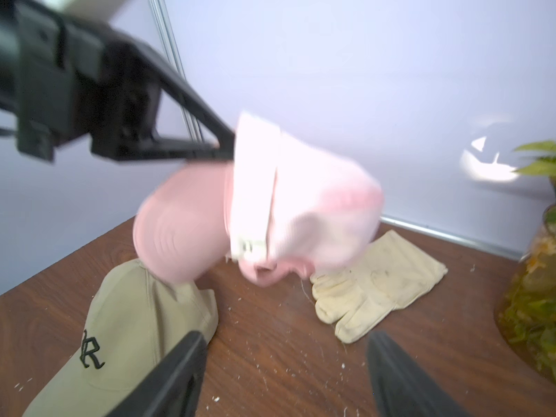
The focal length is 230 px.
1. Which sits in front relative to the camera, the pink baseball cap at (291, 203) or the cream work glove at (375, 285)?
The pink baseball cap, it seems.
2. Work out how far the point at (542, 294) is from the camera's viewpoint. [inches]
About 11.4 inches from the camera.
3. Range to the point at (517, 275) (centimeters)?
About 33.4 centimeters from the camera.
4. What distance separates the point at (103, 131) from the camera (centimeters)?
The point at (103, 131) sits about 14.0 centimeters away.
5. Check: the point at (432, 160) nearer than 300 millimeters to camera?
no
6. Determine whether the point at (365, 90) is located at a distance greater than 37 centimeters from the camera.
yes
